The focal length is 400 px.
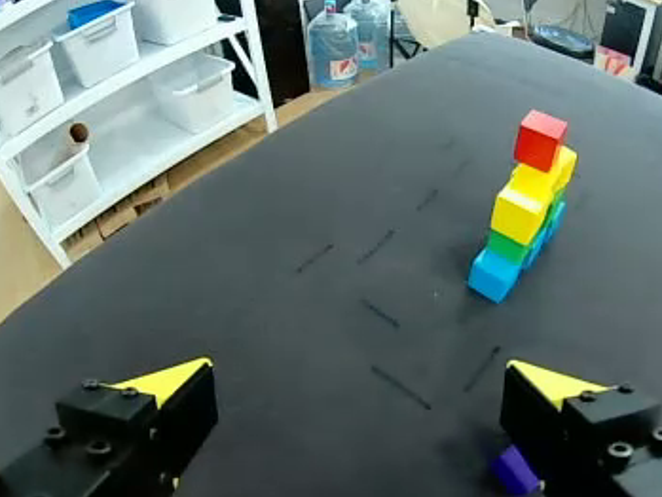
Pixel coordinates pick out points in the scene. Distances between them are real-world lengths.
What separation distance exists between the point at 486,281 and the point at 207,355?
0.712 feet

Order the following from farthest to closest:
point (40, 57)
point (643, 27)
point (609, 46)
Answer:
1. point (609, 46)
2. point (643, 27)
3. point (40, 57)

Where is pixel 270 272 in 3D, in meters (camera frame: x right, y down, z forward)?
(-0.051, 0.020, 0.335)

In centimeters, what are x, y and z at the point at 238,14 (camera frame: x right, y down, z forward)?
(-41.8, -99.9, 147.9)

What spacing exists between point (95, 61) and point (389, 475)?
1427 mm

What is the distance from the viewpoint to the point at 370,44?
6.373ft

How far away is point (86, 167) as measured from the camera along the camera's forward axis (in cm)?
125.2

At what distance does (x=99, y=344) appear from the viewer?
297 mm

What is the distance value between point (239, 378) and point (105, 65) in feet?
4.317

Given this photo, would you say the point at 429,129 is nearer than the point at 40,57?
Yes

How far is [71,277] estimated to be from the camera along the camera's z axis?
1.144 ft

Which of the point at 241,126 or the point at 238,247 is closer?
the point at 238,247

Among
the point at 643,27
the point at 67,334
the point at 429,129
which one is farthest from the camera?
the point at 643,27

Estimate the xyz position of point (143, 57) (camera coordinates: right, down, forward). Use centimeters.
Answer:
(-69.7, -67.6, 122.0)

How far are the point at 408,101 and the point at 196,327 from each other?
0.387m

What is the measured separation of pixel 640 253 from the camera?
11.68 inches

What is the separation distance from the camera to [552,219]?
297mm

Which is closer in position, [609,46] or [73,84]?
[73,84]

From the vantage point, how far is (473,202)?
0.365 metres

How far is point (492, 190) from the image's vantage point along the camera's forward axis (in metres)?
0.373

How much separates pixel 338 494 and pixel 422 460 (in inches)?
2.21

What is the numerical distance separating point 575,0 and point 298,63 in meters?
2.031

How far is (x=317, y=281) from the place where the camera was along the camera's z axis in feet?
1.059
